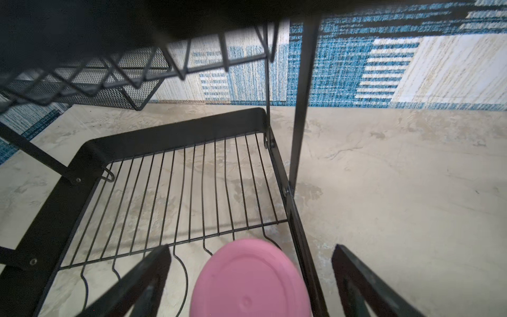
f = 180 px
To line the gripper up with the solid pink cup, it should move 0.0 inches to the right and 0.3 inches down.
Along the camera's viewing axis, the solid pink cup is 3.6 inches out.
